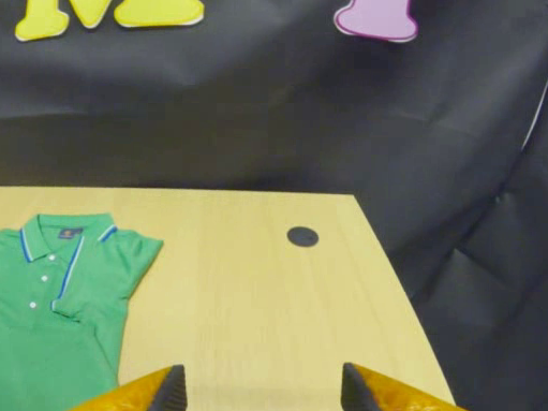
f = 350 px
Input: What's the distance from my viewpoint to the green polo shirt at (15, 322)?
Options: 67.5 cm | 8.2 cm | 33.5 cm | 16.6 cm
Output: 33.5 cm
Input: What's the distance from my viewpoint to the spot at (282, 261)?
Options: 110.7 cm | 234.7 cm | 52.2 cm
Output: 52.2 cm
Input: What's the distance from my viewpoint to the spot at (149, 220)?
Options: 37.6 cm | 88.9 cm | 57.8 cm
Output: 57.8 cm
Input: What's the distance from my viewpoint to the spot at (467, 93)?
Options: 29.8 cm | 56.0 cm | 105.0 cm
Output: 56.0 cm
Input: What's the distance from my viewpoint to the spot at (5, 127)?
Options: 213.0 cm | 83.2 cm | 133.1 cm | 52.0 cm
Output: 52.0 cm
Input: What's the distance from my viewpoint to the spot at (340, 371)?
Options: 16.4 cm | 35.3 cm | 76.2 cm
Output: 35.3 cm
